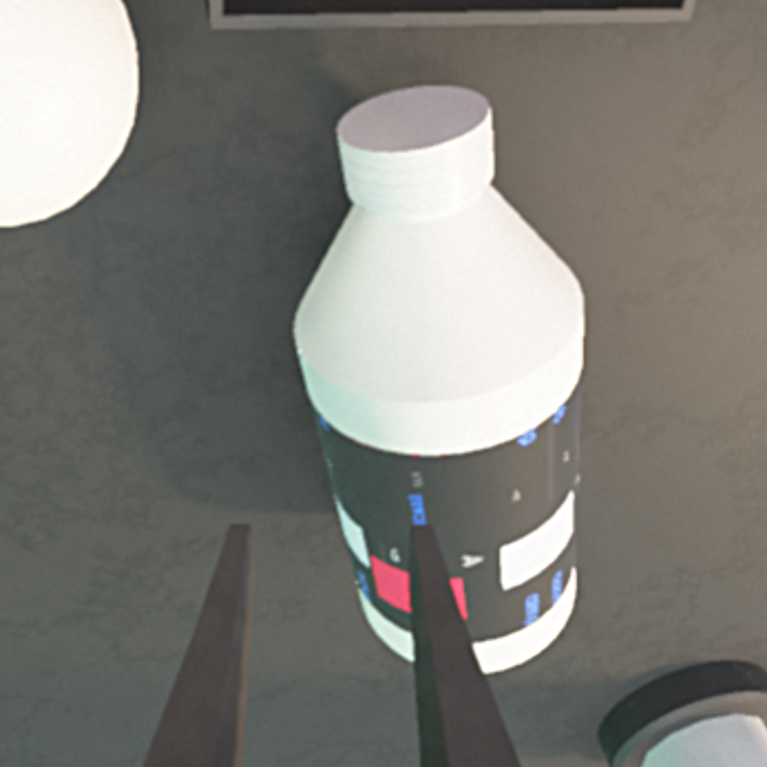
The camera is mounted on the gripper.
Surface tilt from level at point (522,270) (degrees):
54
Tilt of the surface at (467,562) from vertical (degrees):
80
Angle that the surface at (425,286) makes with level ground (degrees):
37
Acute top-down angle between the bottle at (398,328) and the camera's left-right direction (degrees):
82
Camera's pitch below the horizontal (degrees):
49
